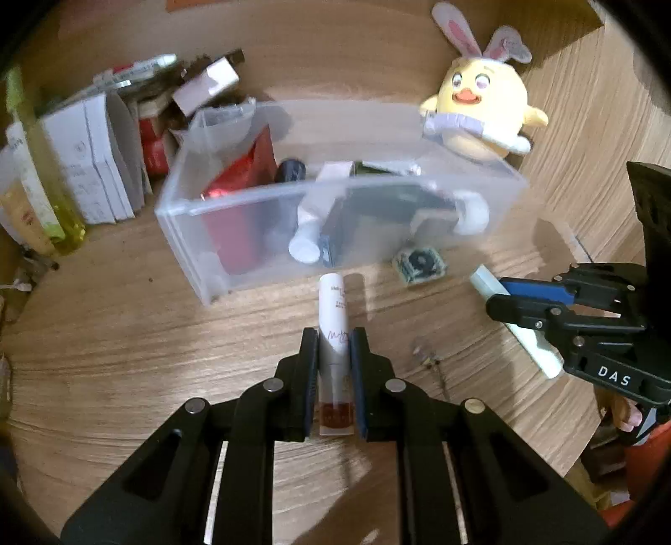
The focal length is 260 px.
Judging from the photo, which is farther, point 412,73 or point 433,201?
point 412,73

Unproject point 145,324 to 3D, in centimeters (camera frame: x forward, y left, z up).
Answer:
(13.6, 12.8, -3.6)

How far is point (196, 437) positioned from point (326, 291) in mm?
96

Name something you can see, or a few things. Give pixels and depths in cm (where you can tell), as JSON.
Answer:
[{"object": "yellow-green bottle", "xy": [37, 176]}, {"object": "clear plastic bin", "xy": [293, 201]}, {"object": "lip gloss tube", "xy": [333, 318], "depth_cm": 12.3}]

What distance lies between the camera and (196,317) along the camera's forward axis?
14.6 centimetres

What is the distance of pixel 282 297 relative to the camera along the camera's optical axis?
164 mm

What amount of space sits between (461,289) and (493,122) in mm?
257

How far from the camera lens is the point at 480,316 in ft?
0.547

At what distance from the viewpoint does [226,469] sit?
0.044 meters

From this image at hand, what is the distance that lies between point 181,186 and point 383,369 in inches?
5.09

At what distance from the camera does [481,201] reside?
16.6 cm

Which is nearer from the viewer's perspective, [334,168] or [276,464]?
[276,464]

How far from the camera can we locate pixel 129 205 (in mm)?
183

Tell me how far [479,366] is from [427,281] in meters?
0.073

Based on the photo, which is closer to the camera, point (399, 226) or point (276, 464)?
point (276, 464)

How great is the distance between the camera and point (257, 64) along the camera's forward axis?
9.79 inches

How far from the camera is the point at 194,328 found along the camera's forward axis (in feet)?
0.465

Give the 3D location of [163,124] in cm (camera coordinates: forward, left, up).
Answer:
(20.1, 18.8, 16.2)
